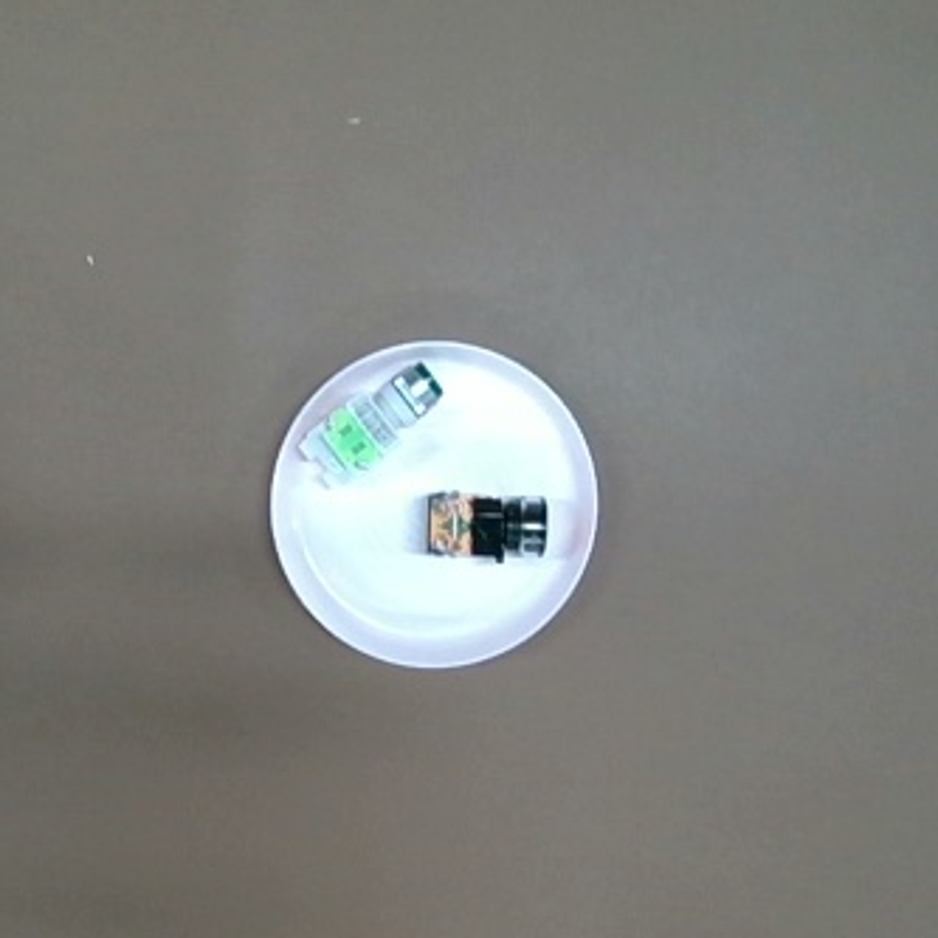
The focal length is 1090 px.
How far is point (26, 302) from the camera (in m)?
0.624
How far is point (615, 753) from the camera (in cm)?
65.3
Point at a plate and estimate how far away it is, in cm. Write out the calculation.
Pixel: (387, 607)
Edge pixels: (271, 505), (598, 505)
Span in pixels = 598 - 271 = 327 px
Physical span ≈ 18.6 cm
Depth = focal length * physical span / span in pixels = 1090 * 18.6 / 327 = 62.0 cm
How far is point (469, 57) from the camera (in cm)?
59.4
